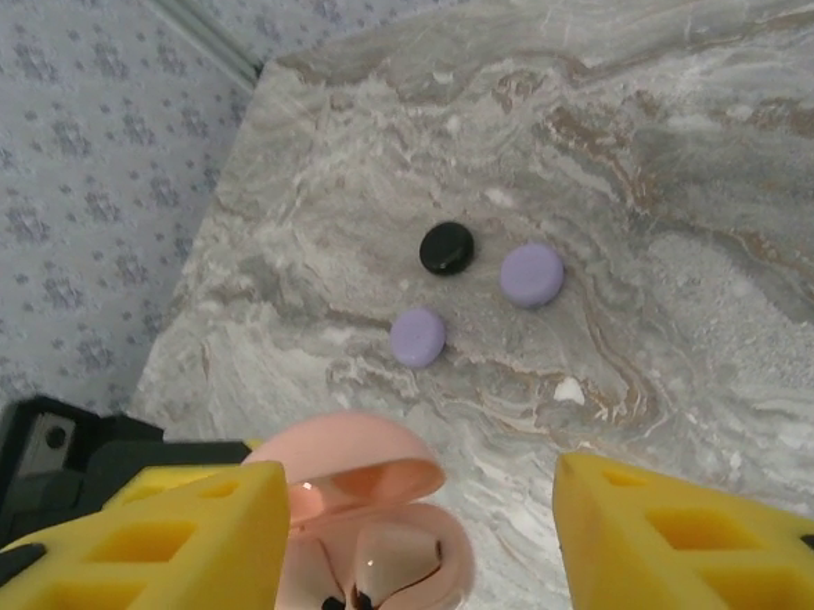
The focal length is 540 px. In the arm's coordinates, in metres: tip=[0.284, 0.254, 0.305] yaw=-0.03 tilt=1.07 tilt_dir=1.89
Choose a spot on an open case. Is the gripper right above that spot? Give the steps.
Open case: pixel (363, 527)
Where the gripper would land: (695, 551)
Error right in the picture ~ -0.020 m
Error up in the picture ~ -0.005 m (measured in the arm's xy plane; from this camera angle, the point appears above the landing spot)
Picture right, in the arm's axes = (cos(yaw), sin(yaw)) = (cos(-0.03), sin(-0.03)) = (1.000, -0.030)
Picture up, in the arm's axes = (-sin(yaw), cos(yaw)) = (0.030, 1.000)
Move = error right * picture right + error up * picture up = -0.020 * (1.000, -0.030) + (-0.005) * (0.030, 1.000) = (-0.020, -0.004) m
Target = tip + move = (0.284, 0.254) + (-0.020, -0.004) = (0.264, 0.250) m
Distance to move = sqrt((-0.020)**2 + (-0.004)**2) = 0.02040 m
Lined up (within 0.02 m)? 0.02040 >= 0.02, so no
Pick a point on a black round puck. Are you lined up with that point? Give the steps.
Black round puck: pixel (446, 246)
Where the gripper would land: (695, 551)
Error right in the picture ~ -0.130 m
Error up in the picture ~ 0.236 m
Picture right, in the arm's axes = (cos(yaw), sin(yaw)) = (cos(-0.03), sin(-0.03)) = (1.000, -0.030)
Picture up, in the arm's axes = (-sin(yaw), cos(yaw)) = (0.030, 1.000)
Move = error right * picture right + error up * picture up = -0.130 * (1.000, -0.030) + 0.236 * (0.030, 1.000) = (-0.123, 0.240) m
Target = tip + move = (0.284, 0.254) + (-0.123, 0.240) = (0.161, 0.494) m
Distance to move = sqrt((-0.123)**2 + 0.240**2) = 0.270 m
Lined up (within 0.02 m)? 0.270 >= 0.02, so no
